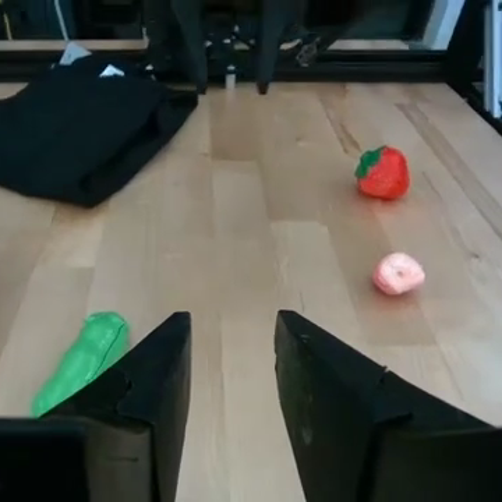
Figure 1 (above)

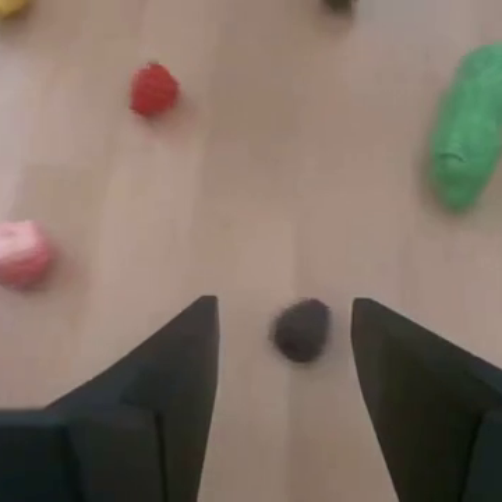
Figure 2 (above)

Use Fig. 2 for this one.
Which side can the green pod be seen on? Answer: right
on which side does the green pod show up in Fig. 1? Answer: left
